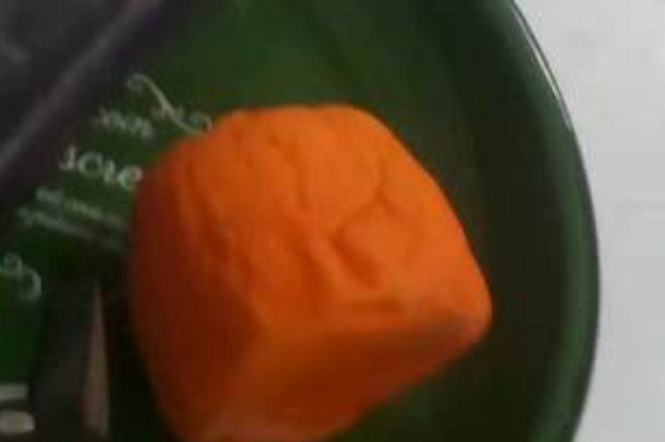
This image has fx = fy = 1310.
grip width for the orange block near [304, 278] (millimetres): 63
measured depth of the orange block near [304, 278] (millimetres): 220
